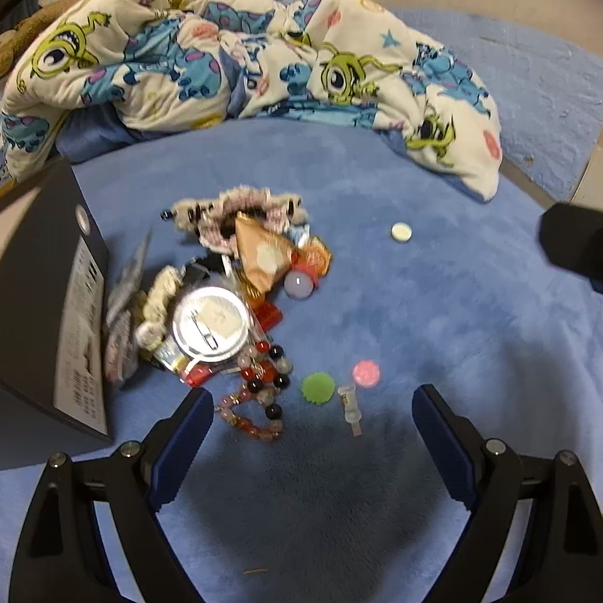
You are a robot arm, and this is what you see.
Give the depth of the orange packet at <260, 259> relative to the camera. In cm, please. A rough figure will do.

19

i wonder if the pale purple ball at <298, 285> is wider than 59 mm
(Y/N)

N

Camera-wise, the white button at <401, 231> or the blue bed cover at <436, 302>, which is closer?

blue bed cover

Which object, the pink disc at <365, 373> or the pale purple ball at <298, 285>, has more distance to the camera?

pale purple ball

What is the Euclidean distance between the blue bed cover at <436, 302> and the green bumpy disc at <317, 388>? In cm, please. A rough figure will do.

12

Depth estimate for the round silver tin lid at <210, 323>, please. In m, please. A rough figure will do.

0.18

